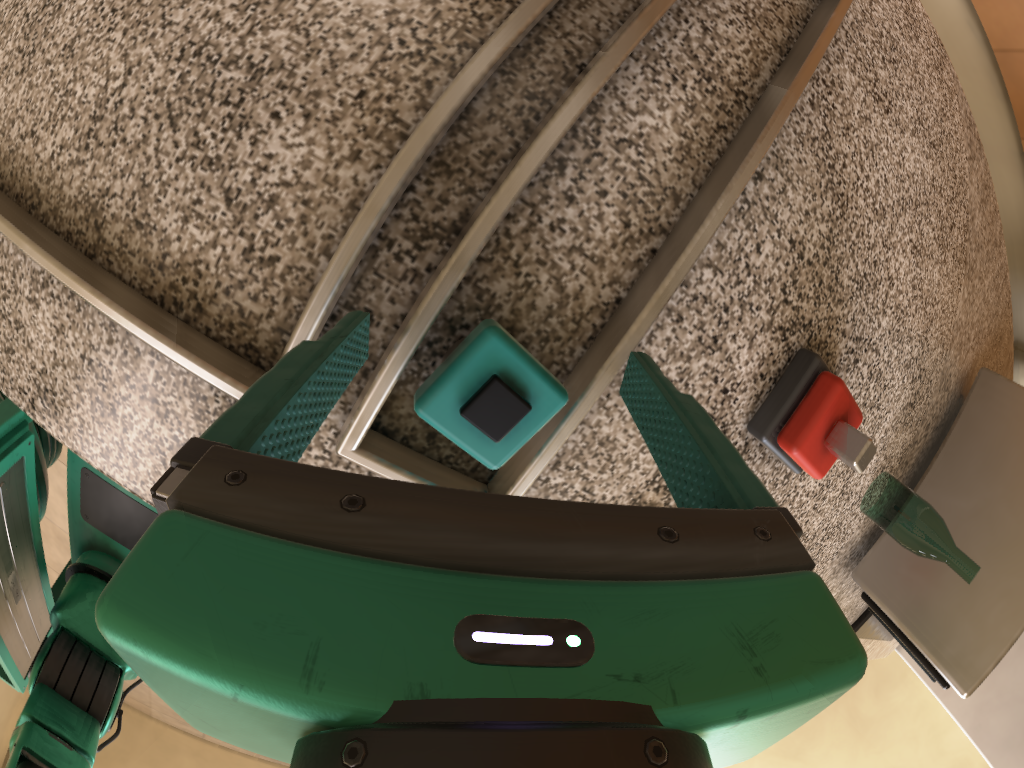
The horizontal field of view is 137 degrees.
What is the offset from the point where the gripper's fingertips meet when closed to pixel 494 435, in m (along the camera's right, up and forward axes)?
(-0.003, -0.042, 0.017)

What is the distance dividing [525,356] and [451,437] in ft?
0.194

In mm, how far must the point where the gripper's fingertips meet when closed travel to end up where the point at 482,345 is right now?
10

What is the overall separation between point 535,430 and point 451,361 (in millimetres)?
61

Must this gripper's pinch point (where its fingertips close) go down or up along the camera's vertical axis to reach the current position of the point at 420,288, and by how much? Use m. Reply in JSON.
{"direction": "up", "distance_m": 0.040}

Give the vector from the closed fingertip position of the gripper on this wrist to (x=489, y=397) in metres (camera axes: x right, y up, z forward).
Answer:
(-0.005, -0.022, 0.008)

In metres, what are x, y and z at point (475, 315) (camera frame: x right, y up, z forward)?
(-0.022, 0.041, 0.251)

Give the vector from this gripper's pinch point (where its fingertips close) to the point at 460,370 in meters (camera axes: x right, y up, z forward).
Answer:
(-0.020, -0.008, 0.007)

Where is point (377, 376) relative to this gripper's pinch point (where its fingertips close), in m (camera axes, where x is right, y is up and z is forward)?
(-0.066, -0.011, 0.016)

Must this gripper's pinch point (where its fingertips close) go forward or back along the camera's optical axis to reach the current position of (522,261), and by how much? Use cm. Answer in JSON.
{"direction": "forward", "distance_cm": 3.7}

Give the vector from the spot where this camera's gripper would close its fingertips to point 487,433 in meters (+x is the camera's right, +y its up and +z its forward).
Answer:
(-0.007, -0.041, 0.016)

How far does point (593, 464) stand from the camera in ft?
1.018

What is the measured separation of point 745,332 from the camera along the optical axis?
0.968 ft

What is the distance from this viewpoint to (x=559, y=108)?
0.188m

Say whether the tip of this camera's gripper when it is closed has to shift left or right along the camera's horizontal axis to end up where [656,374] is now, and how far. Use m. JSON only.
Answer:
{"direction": "right", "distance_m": 0.070}

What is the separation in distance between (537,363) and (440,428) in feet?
0.203

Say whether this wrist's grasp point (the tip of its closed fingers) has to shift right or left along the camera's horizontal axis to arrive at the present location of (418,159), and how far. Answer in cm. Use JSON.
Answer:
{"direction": "left", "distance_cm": 3.9}

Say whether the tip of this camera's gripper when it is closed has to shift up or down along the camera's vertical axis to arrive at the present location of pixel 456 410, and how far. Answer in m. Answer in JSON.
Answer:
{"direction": "down", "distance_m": 0.029}

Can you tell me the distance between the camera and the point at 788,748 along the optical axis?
1.708 meters

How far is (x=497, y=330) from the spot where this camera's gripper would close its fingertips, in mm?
13
